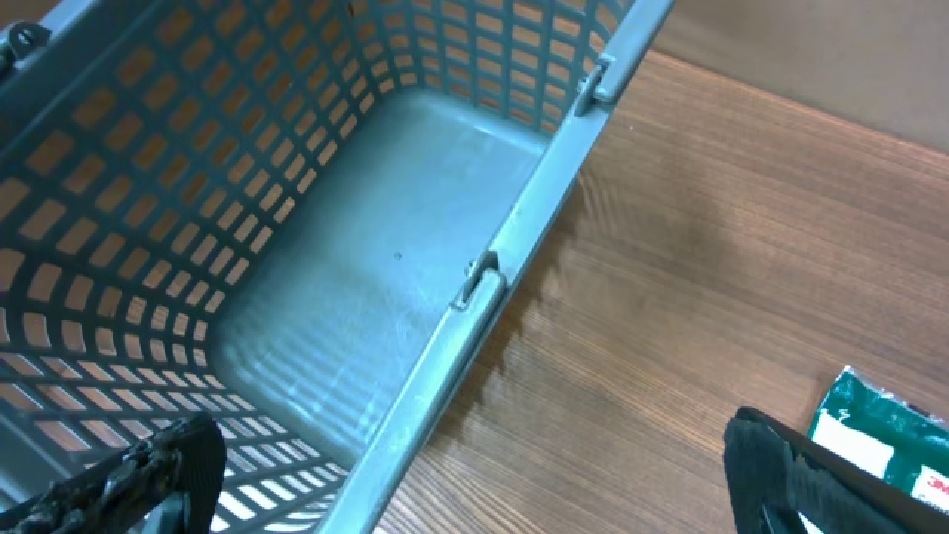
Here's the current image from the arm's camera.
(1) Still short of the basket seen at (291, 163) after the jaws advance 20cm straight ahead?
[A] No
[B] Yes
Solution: B
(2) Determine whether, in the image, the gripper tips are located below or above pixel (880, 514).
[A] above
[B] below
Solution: A
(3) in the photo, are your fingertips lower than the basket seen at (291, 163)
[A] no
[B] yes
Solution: B
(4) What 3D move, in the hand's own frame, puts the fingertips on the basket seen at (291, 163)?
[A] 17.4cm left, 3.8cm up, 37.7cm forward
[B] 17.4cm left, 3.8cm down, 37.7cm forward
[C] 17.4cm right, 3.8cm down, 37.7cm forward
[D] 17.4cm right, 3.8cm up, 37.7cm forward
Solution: B
